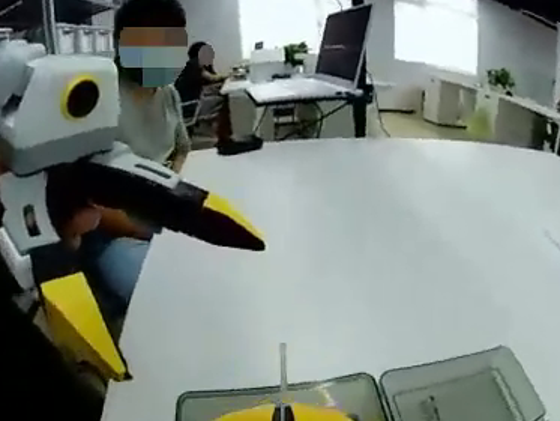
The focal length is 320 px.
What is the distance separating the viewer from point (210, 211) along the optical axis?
7.76 inches

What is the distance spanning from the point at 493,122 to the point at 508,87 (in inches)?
35.24

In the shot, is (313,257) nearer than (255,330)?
No

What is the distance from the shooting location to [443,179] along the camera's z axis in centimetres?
53.9

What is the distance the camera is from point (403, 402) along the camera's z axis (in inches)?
6.18

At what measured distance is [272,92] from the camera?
2.701 feet

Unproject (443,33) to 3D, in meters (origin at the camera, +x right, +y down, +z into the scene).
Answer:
(2.612, -2.990, 4.104)

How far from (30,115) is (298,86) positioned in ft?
2.783

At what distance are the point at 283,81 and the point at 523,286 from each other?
95.0 cm

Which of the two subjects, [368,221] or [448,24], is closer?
[368,221]

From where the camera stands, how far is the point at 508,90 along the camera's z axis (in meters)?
3.398

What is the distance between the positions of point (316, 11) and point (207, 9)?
1.528 m

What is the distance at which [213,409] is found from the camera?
0.503ft

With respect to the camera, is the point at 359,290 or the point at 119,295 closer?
the point at 359,290

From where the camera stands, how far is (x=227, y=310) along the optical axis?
0.915ft

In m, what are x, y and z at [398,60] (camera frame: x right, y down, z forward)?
(1.840, -2.420, 4.391)

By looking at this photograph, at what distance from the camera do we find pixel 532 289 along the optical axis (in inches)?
10.79
